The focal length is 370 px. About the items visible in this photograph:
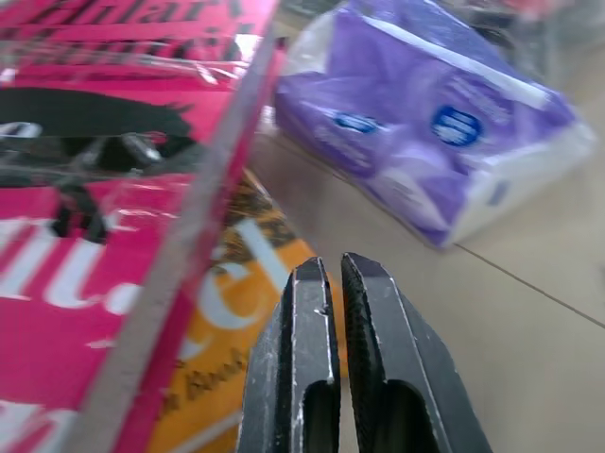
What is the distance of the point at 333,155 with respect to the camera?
7.67 inches

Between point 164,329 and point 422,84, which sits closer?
point 164,329

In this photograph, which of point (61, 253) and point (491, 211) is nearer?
point (61, 253)

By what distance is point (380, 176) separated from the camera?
177mm

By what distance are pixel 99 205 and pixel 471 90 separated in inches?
5.94

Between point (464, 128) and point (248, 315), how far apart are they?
12.4 centimetres

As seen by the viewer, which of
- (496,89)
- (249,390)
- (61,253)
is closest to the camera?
(249,390)

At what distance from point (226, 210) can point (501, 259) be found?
0.128m

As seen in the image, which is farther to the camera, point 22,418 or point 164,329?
point 164,329

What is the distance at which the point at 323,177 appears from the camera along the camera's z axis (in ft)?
0.687

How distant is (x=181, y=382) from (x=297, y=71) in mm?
167

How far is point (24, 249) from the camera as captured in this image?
99 mm

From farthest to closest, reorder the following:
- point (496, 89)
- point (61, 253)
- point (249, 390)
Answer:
point (496, 89)
point (61, 253)
point (249, 390)

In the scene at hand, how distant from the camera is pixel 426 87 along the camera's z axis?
170 mm

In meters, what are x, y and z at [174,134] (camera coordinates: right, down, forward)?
(-0.040, -0.030, 0.123)

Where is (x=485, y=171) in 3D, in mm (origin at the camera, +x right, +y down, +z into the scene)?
(78, -23, 152)

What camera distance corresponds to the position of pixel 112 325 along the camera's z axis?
0.085 m

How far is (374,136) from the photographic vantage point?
17.7 cm

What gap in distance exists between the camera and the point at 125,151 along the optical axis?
11.8 centimetres

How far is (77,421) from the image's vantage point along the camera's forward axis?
0.074m

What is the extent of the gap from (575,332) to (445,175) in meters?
0.083

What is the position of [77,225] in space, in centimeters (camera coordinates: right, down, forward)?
(-6.1, 0.0, 10.3)

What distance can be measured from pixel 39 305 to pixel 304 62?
17.4 cm
